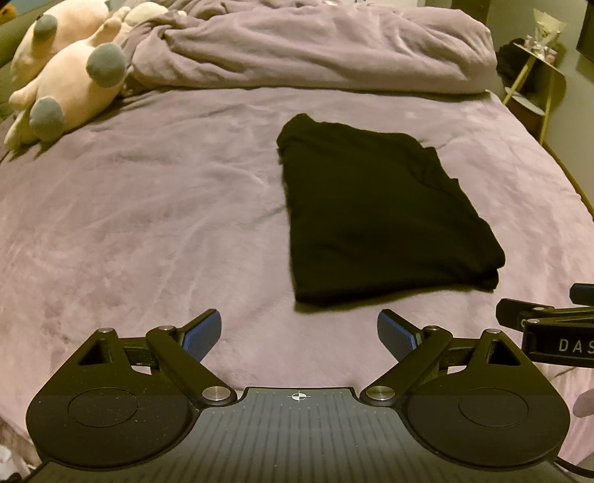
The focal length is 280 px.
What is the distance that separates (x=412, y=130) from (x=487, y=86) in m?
0.432

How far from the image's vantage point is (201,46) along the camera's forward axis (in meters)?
0.505

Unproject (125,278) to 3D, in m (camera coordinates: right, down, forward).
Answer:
(-0.182, 0.035, 0.252)

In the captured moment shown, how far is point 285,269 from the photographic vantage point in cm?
26.2

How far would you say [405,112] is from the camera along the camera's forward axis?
18.81 inches

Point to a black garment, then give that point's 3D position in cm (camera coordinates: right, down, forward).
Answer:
[379, 216], at (8.1, -2.9, 26.8)

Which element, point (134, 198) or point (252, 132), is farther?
point (252, 132)

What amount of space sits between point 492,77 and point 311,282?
815 millimetres

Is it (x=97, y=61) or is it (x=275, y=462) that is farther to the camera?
(x=97, y=61)

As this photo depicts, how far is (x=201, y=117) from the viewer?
450 millimetres

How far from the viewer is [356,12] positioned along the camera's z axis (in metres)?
0.508

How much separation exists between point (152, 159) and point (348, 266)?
0.344 metres

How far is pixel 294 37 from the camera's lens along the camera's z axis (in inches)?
19.78

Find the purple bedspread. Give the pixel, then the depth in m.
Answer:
(149, 223), 0.298 m

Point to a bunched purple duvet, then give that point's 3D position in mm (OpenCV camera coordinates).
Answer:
(316, 48), at (40, -427, 494)

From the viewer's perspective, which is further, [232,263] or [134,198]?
[134,198]

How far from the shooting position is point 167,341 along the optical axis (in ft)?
0.278

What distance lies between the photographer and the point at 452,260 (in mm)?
234

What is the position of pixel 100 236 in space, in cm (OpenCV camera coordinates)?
(-24.7, -1.1, 28.3)

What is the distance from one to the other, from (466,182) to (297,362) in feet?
1.146
